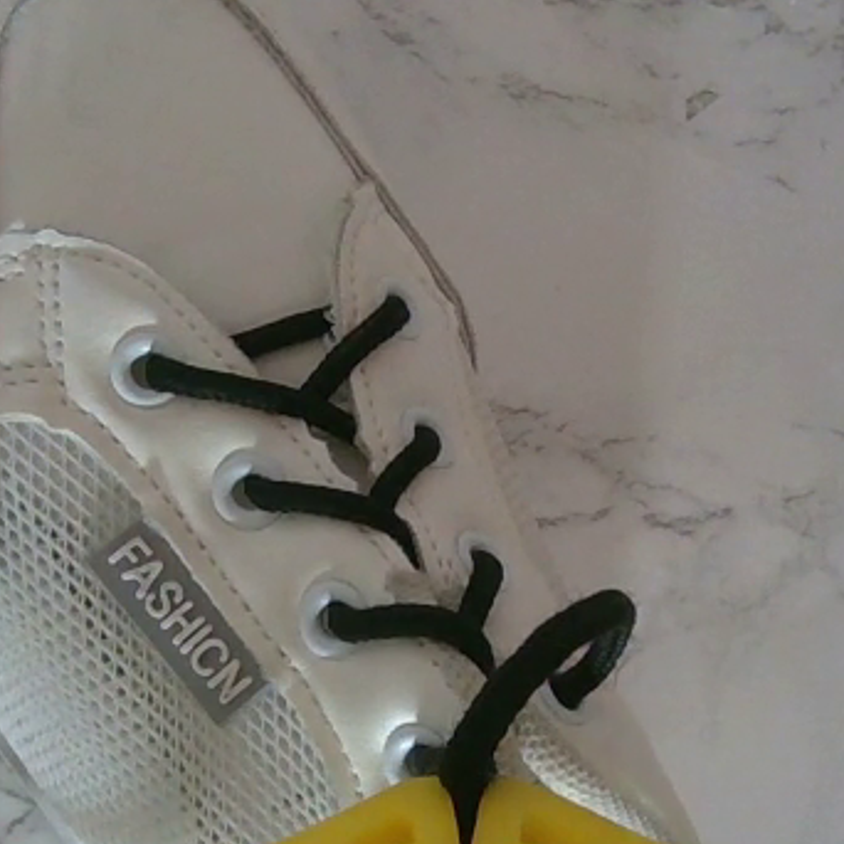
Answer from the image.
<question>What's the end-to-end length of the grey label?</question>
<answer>about 26 millimetres</answer>
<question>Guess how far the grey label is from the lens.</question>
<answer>about 119 millimetres</answer>
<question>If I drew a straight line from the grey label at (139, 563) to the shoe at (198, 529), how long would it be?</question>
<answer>about 8 millimetres</answer>
